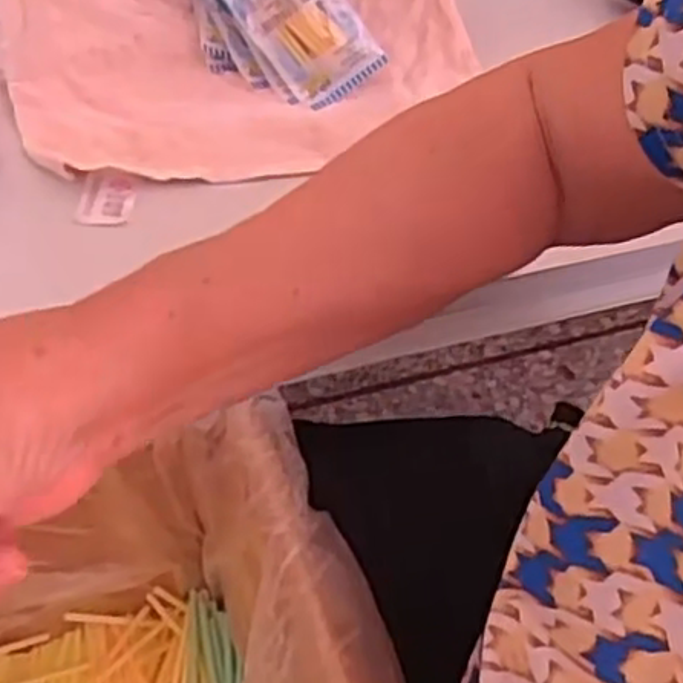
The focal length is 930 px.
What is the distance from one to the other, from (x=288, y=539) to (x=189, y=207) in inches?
9.23

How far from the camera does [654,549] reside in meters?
0.303

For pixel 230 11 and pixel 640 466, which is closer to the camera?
pixel 640 466

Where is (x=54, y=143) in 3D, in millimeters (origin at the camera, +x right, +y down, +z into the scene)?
(-164, -116, 552)

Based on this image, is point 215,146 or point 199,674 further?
point 215,146

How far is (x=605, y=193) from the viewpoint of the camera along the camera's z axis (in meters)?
0.354

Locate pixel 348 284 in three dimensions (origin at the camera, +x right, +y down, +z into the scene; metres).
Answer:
(0.003, -0.020, 0.315)

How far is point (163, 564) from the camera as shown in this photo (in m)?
0.485

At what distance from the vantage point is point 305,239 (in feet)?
1.017

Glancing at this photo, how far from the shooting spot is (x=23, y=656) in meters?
0.528

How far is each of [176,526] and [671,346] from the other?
11.06 inches

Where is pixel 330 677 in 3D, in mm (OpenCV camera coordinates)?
(-3, 118, 349)

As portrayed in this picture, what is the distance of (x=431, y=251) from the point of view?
0.328m

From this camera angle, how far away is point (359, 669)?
35.4 centimetres

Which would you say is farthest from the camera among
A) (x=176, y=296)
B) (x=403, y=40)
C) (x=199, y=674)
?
(x=403, y=40)

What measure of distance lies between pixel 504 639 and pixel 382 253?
0.140 meters

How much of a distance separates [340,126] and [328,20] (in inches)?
2.87

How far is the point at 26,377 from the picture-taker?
256 millimetres

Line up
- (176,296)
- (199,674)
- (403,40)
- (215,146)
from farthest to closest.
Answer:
1. (403,40)
2. (215,146)
3. (199,674)
4. (176,296)

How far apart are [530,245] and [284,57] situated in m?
0.309

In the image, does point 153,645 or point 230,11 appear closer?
point 153,645

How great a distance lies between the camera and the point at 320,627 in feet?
1.185

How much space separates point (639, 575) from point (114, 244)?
33.6 cm
